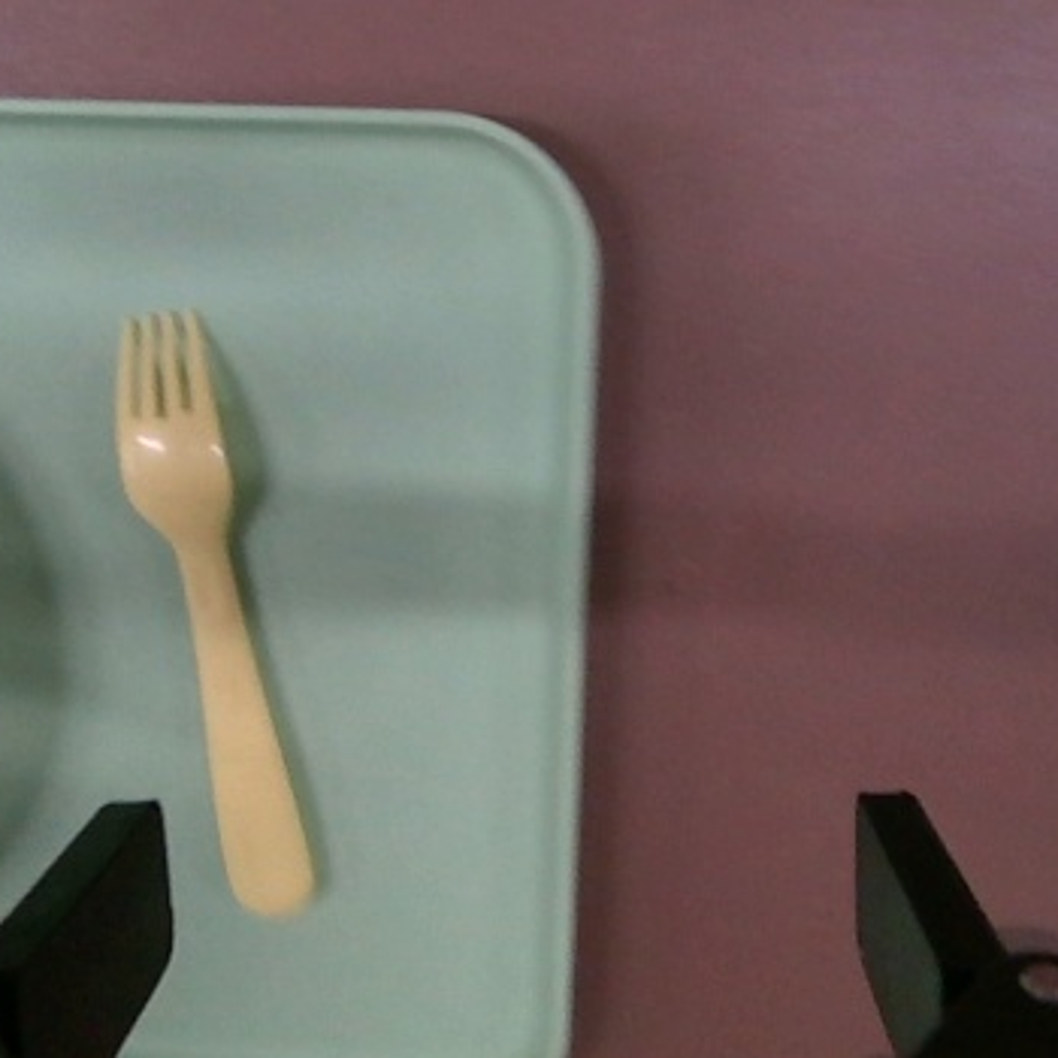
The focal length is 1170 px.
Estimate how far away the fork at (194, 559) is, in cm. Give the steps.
Actual size ≈ 15.7 cm
Edge pixels: (146, 318), (266, 914)
Size in pixels = √((266 - 146)² + (914 - 318)²) = 608 px
Distance from the camera = focal length × actual size / size in pixels = 1170 × 15.7 / 608 = 30.2 cm
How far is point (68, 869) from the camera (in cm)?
12.9
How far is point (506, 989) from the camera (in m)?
0.307
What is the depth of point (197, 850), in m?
0.305
